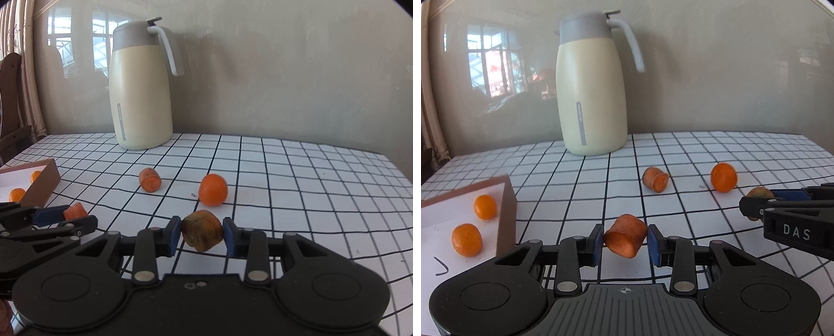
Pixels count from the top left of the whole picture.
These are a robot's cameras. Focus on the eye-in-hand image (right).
The estimated distance from the box at <506, 207> to the point at <630, 176> is 184 mm.
The z-distance from the camera to the point at <549, 138> is 505 mm.
Measured in 3D, the distance from the orange carrot chunk at <626, 238> to the point at <549, 138> is 450 mm.
Measured in 3D, the distance from the point at <760, 178> to the point at <717, 105> is 268 mm.
Looking through the camera, the box at <506, 207> is about 194 mm away.
The straight-line distance between the point at <773, 210> and the point at <465, 110> is 715 mm.
The distance from the camera to the point at <773, 210> is 97 mm.
The depth of the orange carrot chunk at <626, 238> is 128 mm.
